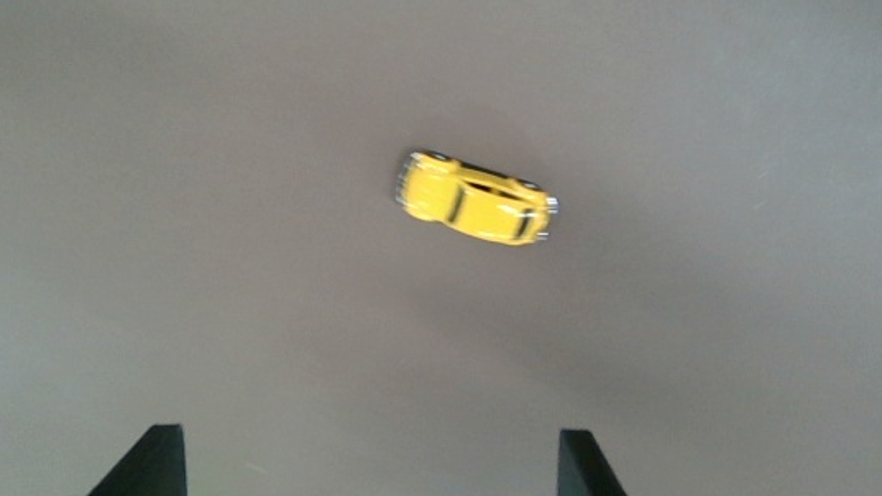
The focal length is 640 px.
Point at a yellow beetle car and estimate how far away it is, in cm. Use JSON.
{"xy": [486, 204], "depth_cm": 43.4}
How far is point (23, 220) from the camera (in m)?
0.485
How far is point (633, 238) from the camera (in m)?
0.475
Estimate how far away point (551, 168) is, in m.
0.459
